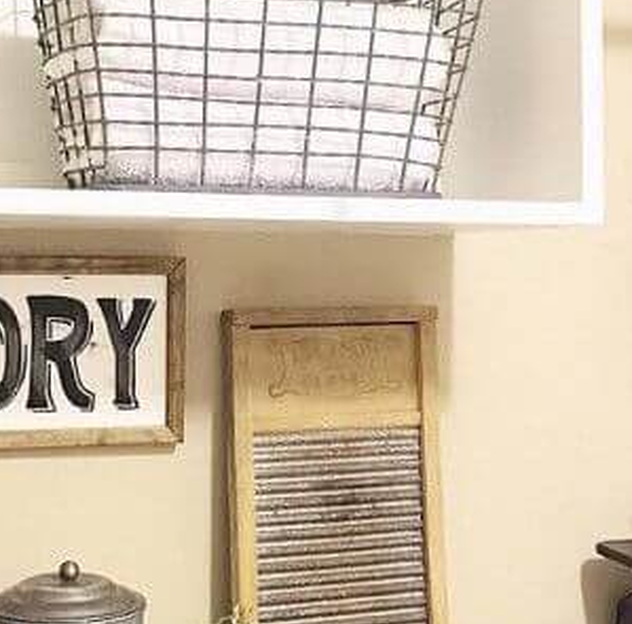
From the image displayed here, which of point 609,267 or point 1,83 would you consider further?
point 609,267

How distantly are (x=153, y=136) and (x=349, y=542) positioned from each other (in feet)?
1.77

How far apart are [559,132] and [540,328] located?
36cm

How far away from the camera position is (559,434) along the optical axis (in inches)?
69.4

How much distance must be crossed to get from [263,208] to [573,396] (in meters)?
0.62

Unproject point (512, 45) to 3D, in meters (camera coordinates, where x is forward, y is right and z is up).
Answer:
(1.52, 0.19, 0.26)

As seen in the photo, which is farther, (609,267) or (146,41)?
(609,267)

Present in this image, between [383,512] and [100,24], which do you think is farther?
[383,512]

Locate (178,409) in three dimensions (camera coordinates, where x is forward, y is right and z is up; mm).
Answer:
(1572, -138, -97)

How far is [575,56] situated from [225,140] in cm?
35

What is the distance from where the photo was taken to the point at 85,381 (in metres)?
1.54

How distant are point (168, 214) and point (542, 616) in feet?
2.47

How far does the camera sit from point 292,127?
1315 mm

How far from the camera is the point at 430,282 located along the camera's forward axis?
5.56 ft

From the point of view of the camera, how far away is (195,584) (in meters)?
1.60

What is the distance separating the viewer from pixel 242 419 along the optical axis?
1579mm

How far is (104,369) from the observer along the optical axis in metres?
1.54

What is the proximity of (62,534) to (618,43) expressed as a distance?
0.83 m

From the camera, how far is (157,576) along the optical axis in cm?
158

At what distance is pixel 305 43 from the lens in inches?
51.8

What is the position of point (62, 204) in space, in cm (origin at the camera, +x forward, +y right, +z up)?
(121, -20, 8)
